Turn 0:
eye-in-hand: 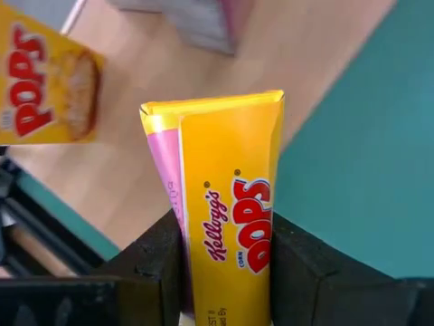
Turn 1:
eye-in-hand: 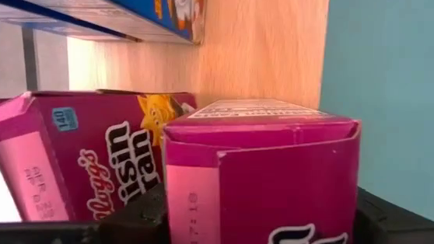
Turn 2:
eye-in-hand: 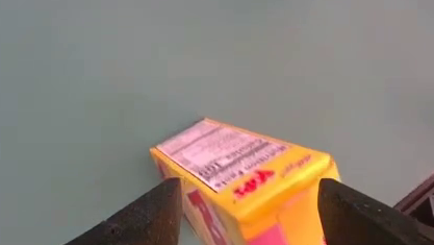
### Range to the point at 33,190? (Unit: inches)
7.2 inches

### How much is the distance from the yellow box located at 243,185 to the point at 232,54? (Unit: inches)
4.9 inches

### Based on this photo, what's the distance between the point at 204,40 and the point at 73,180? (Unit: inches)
4.6 inches

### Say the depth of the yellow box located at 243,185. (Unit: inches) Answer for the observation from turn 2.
4.8 inches

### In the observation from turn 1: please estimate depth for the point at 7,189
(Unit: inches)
2.7 inches

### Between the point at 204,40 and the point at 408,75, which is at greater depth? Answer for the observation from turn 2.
The point at 408,75

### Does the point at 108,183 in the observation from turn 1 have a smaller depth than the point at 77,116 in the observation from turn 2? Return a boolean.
True

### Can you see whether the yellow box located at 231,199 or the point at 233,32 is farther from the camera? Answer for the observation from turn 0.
The point at 233,32

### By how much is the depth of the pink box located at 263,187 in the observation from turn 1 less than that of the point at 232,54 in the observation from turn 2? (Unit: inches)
6.9 inches

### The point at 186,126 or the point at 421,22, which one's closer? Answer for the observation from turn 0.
The point at 186,126

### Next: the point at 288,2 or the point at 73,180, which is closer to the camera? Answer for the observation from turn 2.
The point at 73,180

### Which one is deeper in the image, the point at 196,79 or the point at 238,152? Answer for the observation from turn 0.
The point at 196,79

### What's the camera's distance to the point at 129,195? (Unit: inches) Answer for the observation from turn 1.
3.7 inches

